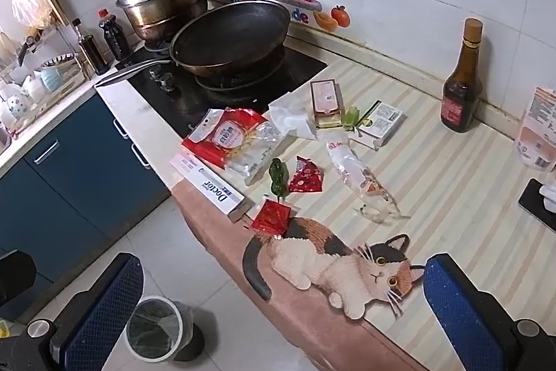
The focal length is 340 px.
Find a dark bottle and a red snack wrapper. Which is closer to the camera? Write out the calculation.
Dark bottle: at (115, 39), depth ~ 109.5 cm
Red snack wrapper: at (308, 174), depth ~ 62.8 cm
Depths: 62.8 < 109.5
Answer: red snack wrapper
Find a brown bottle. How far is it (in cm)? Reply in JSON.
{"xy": [462, 90], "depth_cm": 55.2}
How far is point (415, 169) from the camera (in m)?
0.588
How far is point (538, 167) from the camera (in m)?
0.504
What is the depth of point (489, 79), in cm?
55.7
